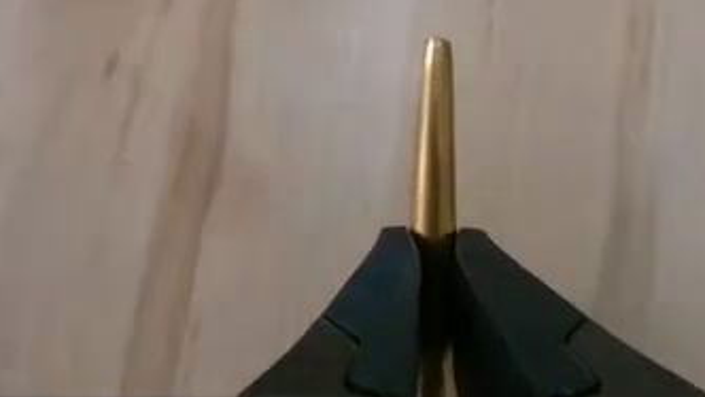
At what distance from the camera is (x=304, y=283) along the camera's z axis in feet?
0.431

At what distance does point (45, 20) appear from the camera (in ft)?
0.448

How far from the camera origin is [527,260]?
0.131 meters

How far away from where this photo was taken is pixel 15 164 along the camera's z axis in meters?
0.134

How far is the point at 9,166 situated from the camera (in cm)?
13.4

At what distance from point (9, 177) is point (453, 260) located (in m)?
0.090

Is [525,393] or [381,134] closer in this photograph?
[525,393]

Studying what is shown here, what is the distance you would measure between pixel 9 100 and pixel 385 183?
0.075m

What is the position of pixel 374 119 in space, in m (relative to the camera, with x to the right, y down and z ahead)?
(0.004, -0.015, 0.134)

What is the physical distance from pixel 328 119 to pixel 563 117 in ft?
0.152

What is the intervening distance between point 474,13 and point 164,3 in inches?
2.45

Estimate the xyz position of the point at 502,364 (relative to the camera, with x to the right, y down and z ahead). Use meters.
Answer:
(0.015, 0.017, 0.071)

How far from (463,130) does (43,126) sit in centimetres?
8.2

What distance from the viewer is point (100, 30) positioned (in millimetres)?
136

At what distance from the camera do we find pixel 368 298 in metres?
0.080

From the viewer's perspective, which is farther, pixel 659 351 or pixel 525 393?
pixel 659 351

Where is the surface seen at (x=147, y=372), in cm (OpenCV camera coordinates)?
(-3.8, 3.2, 13.1)

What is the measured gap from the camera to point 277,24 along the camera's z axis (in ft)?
0.445

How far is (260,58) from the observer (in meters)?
0.135

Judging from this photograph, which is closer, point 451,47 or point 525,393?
point 525,393

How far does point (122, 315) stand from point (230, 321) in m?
0.020
